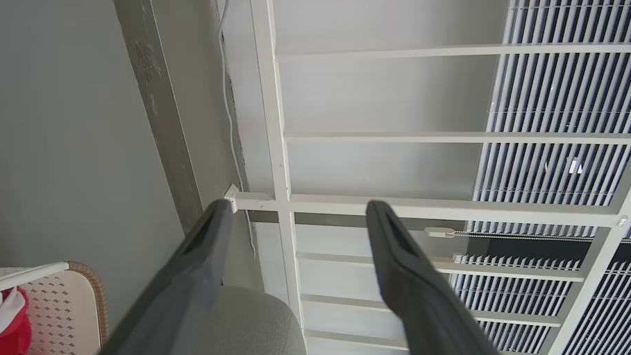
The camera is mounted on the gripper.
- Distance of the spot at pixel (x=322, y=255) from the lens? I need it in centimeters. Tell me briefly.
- Somewhere near 104.9 cm.
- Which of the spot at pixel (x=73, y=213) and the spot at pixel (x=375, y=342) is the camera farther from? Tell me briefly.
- I think the spot at pixel (x=375, y=342).
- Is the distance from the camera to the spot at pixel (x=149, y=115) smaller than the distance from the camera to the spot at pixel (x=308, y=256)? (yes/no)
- Yes
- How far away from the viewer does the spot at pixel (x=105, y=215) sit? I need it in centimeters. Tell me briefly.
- Roughly 57.2 cm.
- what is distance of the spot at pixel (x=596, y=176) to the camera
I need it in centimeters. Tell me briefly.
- It's 84.5 cm away.
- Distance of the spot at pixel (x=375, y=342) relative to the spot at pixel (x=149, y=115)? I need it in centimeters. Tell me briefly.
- Roughly 101.1 cm in a straight line.
